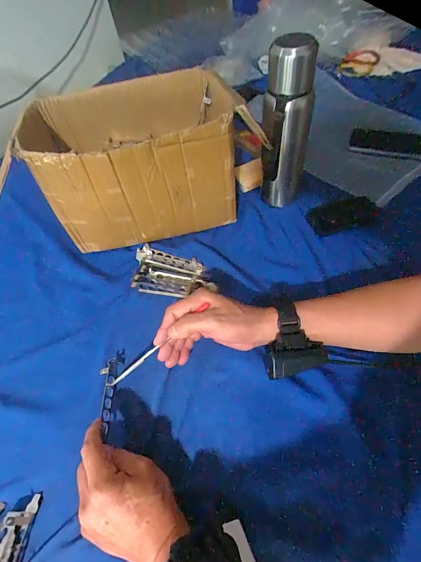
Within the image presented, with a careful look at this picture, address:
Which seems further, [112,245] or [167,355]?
[112,245]

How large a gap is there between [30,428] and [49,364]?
8.3 cm

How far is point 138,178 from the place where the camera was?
411 millimetres

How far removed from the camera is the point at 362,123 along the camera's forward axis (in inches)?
25.65

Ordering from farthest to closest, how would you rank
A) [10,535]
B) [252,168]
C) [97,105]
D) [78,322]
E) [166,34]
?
[166,34] > [252,168] > [97,105] > [78,322] > [10,535]

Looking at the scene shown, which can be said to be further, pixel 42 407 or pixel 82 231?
pixel 82 231

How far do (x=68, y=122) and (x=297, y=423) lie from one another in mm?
596

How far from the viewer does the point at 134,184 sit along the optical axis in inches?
16.49

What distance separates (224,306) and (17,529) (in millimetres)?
328

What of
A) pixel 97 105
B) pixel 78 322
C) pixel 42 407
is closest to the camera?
pixel 42 407

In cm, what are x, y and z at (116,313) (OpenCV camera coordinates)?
(-14.8, 5.2, 46.1)

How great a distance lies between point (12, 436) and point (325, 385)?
402 millimetres

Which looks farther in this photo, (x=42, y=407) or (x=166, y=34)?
(x=166, y=34)

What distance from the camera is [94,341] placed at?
0.438 metres

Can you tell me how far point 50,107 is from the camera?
0.490m

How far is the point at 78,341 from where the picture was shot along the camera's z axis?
0.439 m

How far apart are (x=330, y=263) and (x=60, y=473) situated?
1.529 ft

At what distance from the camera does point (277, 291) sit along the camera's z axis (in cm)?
46.3

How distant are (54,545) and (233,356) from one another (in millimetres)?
277

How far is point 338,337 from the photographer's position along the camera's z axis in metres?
0.363

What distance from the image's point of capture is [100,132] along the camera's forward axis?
1.790 ft

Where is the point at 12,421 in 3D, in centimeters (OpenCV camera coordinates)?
(-26.0, 18.5, 38.5)

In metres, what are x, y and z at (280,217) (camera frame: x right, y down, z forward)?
(0.129, -0.117, 0.544)
